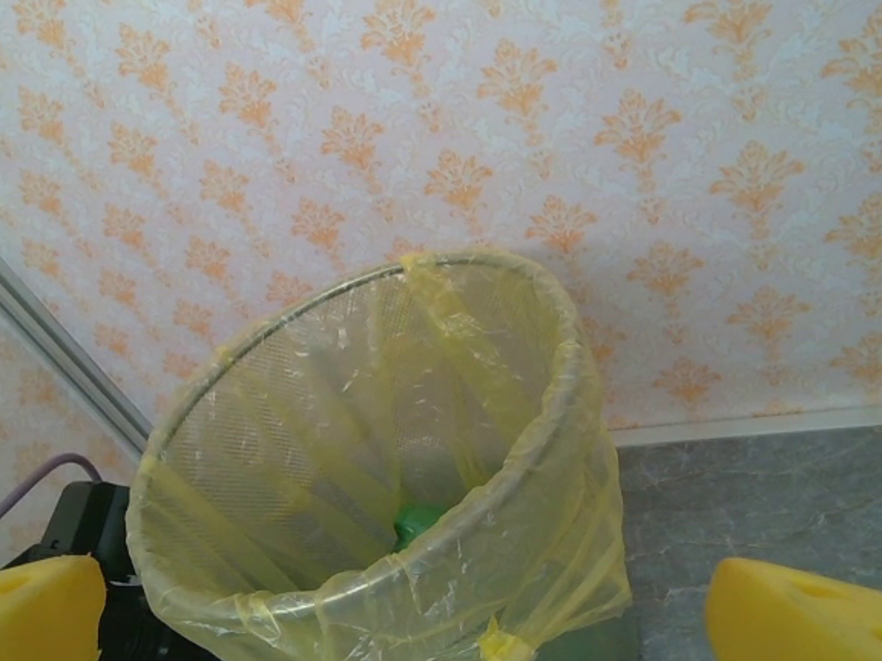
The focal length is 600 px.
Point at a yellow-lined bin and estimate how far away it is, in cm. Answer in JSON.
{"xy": [292, 459], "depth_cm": 44.3}
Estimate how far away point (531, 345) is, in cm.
39.0
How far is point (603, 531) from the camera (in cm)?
27.1
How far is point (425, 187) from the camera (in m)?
0.51
